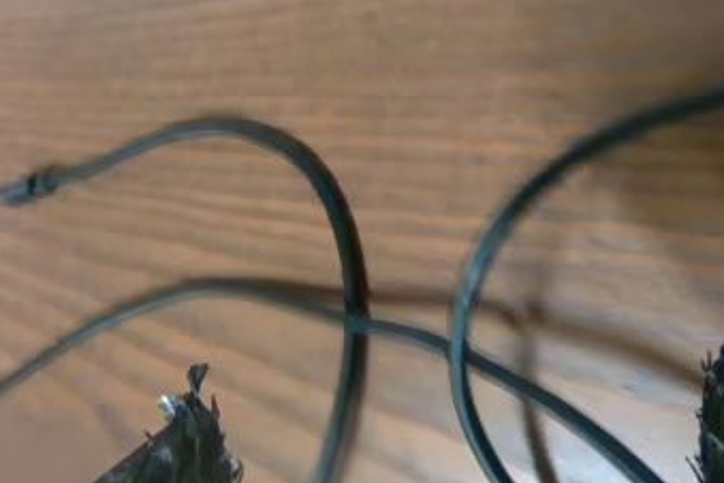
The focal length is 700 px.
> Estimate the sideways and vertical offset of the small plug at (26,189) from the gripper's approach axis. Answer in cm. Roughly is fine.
17 centimetres left, then 4 centimetres down
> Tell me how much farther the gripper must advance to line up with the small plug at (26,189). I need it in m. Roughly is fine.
0.19 metres
